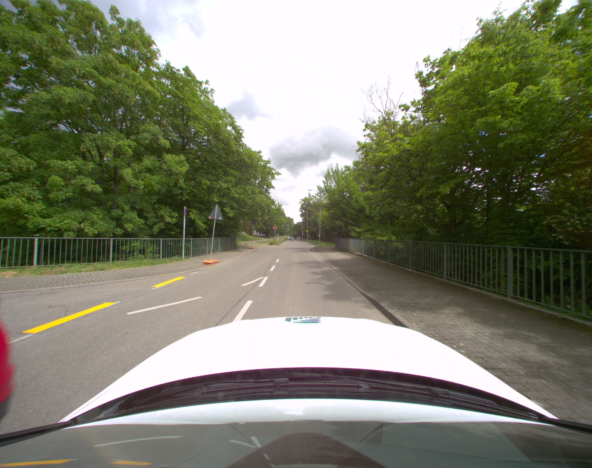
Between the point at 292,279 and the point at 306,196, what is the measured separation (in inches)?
2387

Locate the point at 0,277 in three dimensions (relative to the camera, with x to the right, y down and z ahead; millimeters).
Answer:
(-1987, 289, 1468)

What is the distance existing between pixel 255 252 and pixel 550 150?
17527 mm

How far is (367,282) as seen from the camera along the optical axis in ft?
22.2

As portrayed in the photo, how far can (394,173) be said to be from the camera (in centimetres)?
778

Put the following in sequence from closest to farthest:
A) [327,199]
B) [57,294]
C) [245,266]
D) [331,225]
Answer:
[57,294], [245,266], [327,199], [331,225]

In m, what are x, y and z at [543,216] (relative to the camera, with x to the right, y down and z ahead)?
(5.96, -0.39, 5.42)

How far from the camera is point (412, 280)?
22.5ft

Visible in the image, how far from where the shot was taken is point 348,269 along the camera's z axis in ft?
31.3

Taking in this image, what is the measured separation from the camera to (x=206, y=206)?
1731 centimetres

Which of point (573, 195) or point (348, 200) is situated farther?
point (348, 200)

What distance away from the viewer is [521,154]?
201 inches

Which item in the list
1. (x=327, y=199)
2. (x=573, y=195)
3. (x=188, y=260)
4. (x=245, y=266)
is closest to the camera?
(x=573, y=195)

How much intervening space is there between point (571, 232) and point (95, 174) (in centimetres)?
1605

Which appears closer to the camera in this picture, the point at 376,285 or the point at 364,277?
the point at 376,285

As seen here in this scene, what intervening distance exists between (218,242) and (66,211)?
28.2 feet

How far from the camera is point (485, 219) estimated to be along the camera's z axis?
742 cm

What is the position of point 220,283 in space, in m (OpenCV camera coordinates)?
(-2.50, 1.58, 6.94)

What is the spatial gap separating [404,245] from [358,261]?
317 centimetres

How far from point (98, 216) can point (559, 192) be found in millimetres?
17056

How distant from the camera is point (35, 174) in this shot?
29.2 feet

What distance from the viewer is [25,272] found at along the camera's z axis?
1.60 m

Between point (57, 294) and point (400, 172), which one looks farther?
point (400, 172)
